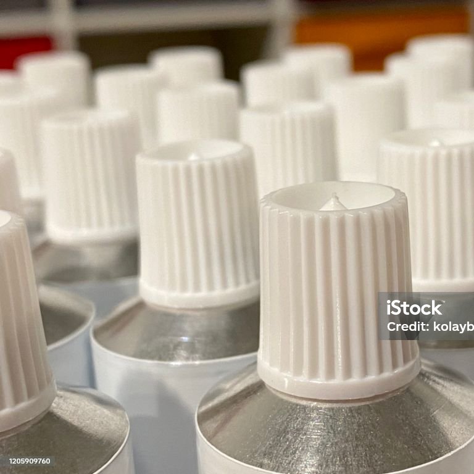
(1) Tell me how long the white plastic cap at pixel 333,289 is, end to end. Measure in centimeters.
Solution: 2.3
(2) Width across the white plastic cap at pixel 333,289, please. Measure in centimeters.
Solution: 1.6
